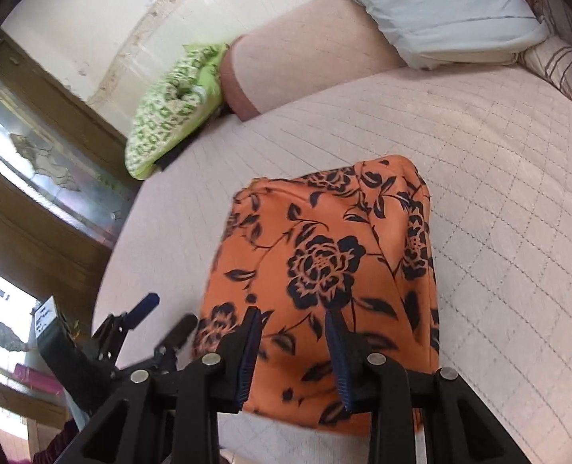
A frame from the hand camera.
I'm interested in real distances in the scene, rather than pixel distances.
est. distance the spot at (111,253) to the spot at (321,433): 128.0 cm
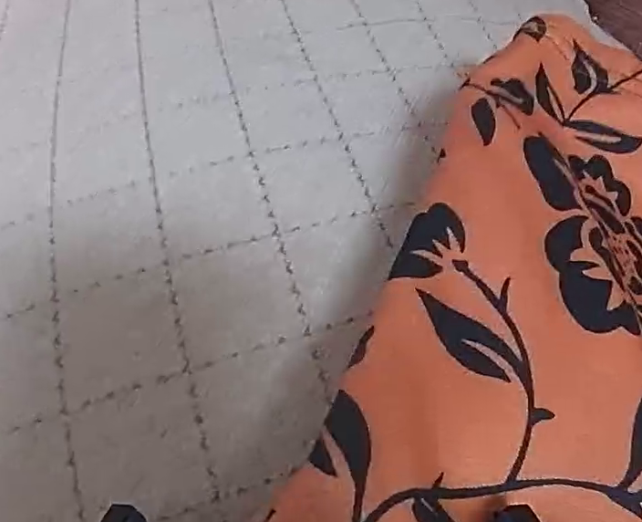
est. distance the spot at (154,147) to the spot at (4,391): 9.8 cm
